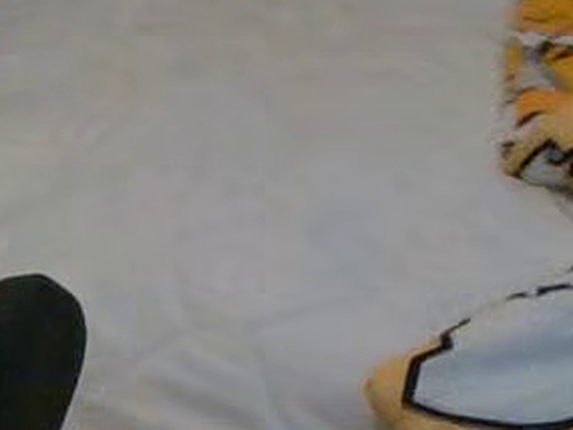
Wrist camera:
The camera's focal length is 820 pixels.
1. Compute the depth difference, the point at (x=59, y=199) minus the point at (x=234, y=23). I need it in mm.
Around -344mm.
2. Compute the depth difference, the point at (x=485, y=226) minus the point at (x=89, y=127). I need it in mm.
Around -191mm.
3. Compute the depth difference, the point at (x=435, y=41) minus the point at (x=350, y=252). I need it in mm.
Around 329mm.
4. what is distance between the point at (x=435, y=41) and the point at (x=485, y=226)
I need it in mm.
Around 367mm.
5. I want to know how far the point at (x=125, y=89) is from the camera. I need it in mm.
Around 797mm.
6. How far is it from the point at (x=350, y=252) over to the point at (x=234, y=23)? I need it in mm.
Around 505mm.
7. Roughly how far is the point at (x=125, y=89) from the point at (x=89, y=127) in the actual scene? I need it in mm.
Around 87mm.
